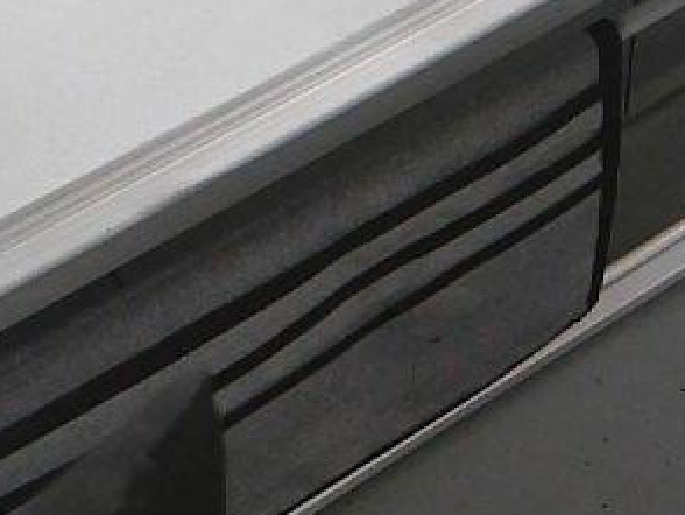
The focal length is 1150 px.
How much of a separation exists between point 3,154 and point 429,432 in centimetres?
45.4

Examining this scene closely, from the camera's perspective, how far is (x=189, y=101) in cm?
32.7

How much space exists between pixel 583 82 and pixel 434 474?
2.350ft

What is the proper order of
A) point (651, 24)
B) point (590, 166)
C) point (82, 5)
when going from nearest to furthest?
point (82, 5) < point (651, 24) < point (590, 166)

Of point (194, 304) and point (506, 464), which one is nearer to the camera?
point (194, 304)

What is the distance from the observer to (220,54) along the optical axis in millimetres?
324

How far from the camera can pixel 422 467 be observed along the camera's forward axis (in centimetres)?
113.1

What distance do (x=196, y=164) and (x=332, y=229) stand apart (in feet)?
0.431

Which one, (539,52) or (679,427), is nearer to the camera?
(539,52)

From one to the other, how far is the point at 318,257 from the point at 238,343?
52 millimetres

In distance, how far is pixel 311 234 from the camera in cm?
45.4

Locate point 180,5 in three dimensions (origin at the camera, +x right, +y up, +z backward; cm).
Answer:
(-4.4, 6.8, -31.3)

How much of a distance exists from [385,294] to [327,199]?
3.71 inches

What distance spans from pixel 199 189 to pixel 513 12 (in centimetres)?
10.8

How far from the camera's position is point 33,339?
420mm

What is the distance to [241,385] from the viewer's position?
52.1cm

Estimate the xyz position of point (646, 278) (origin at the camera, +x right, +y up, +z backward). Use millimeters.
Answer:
(194, -14, -724)

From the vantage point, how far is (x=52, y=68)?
0.309m

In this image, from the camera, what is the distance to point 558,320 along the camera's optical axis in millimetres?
670

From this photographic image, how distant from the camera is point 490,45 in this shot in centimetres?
35.5

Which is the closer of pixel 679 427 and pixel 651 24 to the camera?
pixel 651 24

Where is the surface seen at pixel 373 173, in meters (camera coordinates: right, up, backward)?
(0.012, 0.032, -0.443)

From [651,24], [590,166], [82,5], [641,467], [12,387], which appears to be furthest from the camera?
[641,467]
